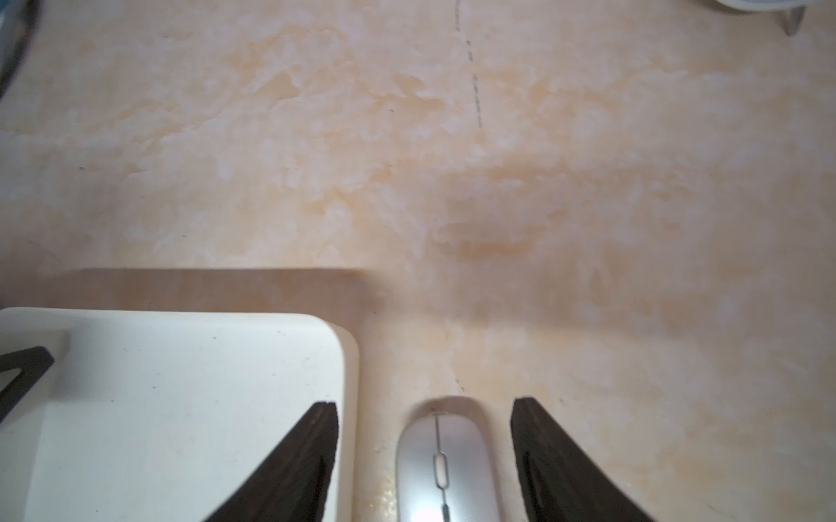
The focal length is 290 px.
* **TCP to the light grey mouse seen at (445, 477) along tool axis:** 32 millimetres.
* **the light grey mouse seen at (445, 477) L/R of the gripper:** Right.
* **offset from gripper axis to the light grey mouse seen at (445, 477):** Right: 14 millimetres; down: 87 millimetres.
